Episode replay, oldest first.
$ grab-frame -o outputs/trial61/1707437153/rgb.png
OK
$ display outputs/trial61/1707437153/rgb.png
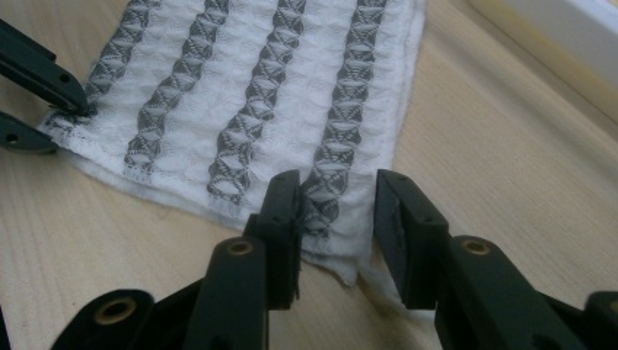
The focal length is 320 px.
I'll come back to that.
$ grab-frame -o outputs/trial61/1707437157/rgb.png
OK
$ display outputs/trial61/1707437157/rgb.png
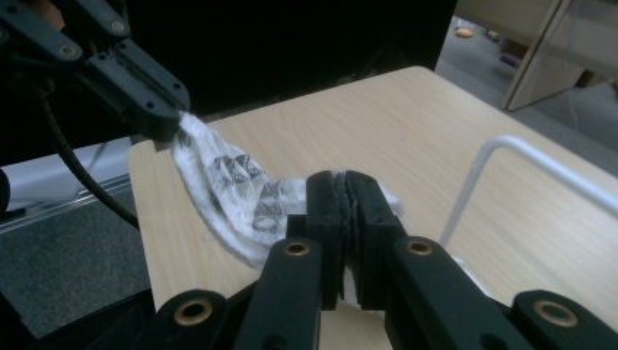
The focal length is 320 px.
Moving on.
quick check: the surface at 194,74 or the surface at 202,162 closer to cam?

The surface at 202,162, by the look of it.

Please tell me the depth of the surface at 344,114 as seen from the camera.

Close to 54.5cm.

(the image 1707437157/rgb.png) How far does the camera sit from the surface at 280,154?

The camera is 47.0cm from the surface at 280,154.

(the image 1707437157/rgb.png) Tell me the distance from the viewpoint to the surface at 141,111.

The depth is 13.1cm.

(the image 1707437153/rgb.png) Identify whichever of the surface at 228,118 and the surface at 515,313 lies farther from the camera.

Farther: the surface at 228,118

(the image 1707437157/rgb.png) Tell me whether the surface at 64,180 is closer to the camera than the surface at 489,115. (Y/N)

N

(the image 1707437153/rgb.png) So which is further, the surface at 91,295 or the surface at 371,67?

The surface at 371,67 is the more distant one.

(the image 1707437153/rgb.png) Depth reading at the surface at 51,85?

It's about 11.6cm away.

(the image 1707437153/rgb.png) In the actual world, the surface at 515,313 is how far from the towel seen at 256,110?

The distance is about 10.6cm.

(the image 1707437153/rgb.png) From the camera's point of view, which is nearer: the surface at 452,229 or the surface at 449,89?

The surface at 452,229.

